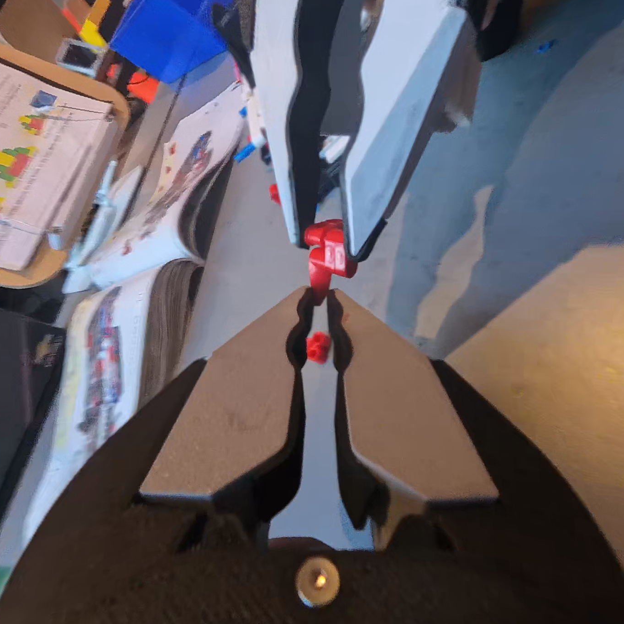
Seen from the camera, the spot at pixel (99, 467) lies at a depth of 6.9 cm.
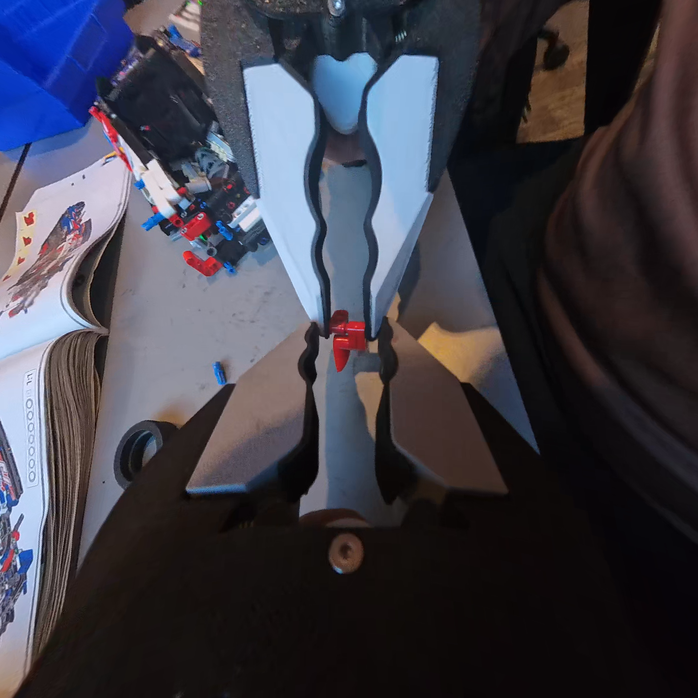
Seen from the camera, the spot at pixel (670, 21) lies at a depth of 12.2 cm.
